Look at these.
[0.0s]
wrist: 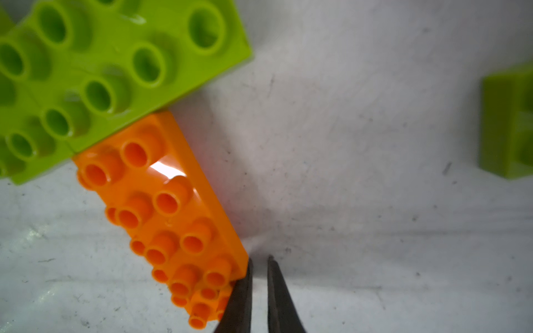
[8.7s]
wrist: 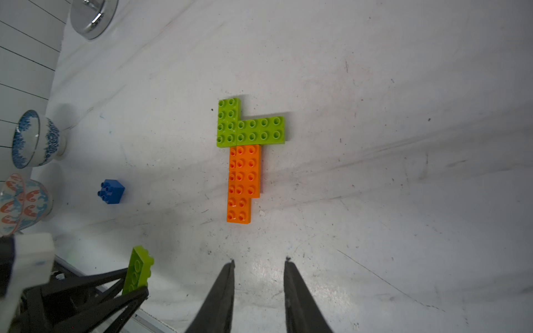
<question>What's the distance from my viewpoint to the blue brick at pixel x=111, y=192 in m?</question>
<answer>0.333 m</answer>
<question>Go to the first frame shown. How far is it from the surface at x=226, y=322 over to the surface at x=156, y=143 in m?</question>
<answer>0.058 m</answer>
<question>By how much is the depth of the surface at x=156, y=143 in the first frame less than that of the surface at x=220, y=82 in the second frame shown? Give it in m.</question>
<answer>0.242 m</answer>
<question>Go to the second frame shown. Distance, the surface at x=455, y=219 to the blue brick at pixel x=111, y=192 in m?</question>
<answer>0.479 m</answer>
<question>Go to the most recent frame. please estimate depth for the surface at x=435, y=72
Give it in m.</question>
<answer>0.199 m</answer>
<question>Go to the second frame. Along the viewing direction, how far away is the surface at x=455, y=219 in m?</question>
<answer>0.179 m</answer>
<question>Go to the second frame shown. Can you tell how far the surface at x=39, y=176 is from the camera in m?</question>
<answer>0.464 m</answer>
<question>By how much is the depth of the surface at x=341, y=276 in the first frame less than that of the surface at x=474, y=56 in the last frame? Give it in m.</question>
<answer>0.095 m</answer>
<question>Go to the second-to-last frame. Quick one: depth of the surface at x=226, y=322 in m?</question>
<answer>0.060 m</answer>
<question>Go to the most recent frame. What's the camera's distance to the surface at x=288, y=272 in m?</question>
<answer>0.093 m</answer>
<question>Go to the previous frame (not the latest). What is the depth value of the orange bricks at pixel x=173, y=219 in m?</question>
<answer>0.068 m</answer>
